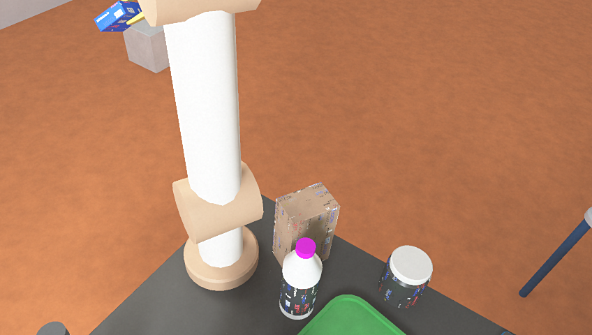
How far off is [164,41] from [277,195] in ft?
3.77

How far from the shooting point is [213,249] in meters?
0.72

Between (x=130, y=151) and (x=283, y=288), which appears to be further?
(x=130, y=151)

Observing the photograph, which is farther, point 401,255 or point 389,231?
point 389,231

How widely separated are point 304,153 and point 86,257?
1.00 m

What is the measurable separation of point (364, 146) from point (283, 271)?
1.44 m

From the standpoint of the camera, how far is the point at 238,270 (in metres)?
0.76

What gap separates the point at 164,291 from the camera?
2.479ft

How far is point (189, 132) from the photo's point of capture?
552mm

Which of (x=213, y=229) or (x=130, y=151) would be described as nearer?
(x=213, y=229)

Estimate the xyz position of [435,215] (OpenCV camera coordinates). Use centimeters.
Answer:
(58.6, 20.1, 176.9)

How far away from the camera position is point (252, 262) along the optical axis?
772 mm

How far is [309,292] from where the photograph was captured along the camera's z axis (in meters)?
0.68

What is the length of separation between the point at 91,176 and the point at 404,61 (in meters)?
1.92

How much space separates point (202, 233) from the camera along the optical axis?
2.103 feet

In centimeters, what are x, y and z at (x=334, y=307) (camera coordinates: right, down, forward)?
(7.0, 25.1, 75.6)

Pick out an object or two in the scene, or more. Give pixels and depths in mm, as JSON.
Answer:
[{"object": "bottle", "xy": [300, 280], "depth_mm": 649}, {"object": "box", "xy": [305, 220], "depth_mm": 692}, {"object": "jar", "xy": [405, 276], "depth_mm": 704}]

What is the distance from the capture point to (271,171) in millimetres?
1878
